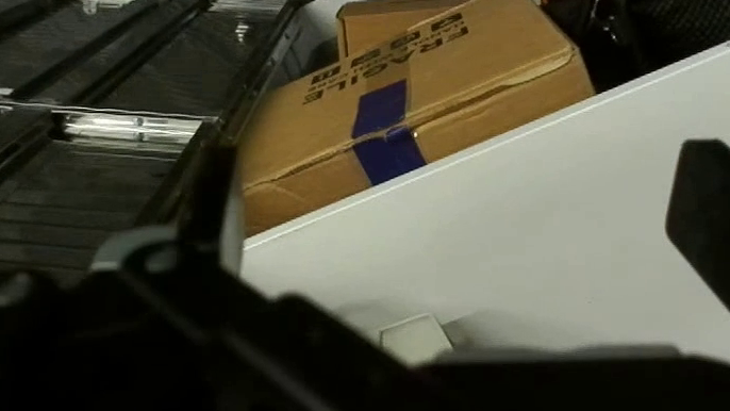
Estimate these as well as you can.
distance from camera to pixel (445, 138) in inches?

25.2 inches

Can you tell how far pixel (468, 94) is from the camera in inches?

25.3 inches

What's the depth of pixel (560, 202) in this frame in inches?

21.6 inches

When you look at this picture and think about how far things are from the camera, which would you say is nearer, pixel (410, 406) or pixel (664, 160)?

pixel (410, 406)

